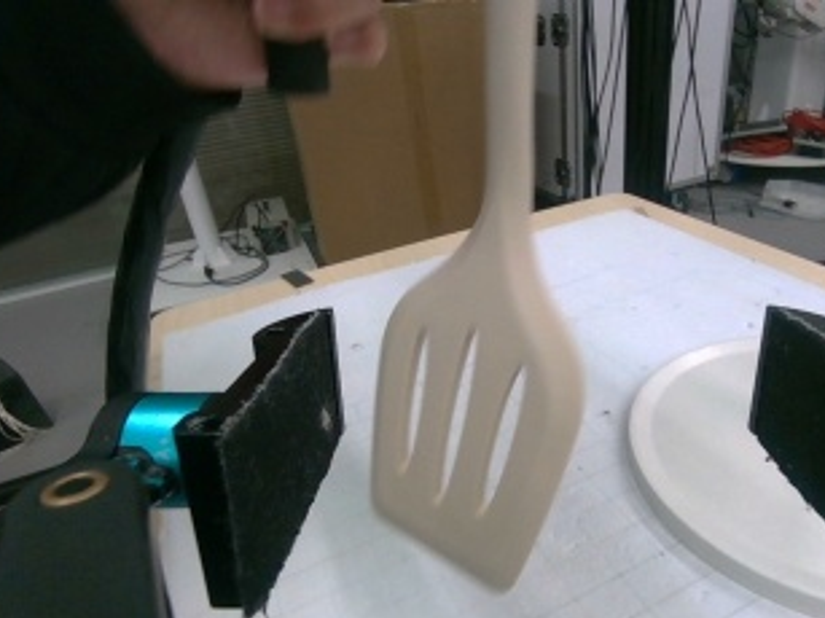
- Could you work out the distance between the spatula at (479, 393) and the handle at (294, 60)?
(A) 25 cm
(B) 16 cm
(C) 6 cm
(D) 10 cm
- B
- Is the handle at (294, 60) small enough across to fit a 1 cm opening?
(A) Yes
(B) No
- B
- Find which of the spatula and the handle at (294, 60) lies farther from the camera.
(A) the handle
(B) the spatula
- A
